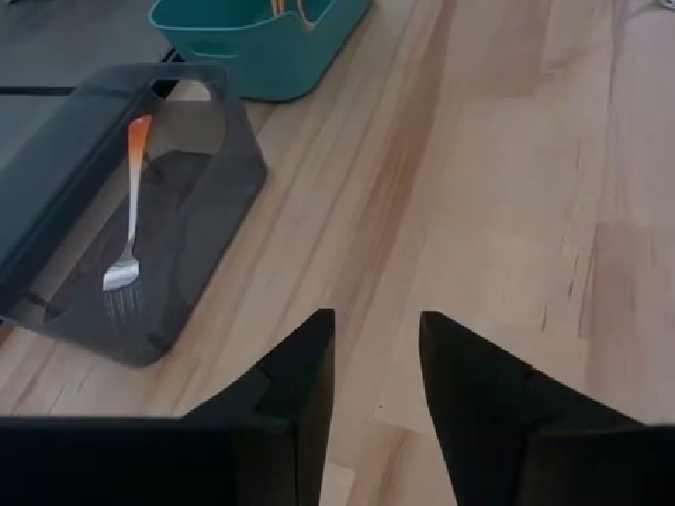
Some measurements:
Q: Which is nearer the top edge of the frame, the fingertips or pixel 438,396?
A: the fingertips
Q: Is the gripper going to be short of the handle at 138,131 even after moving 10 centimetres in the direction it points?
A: yes
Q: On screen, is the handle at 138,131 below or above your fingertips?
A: above
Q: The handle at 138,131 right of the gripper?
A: no
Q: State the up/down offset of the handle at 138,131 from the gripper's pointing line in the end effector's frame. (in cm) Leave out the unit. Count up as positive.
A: 2.7
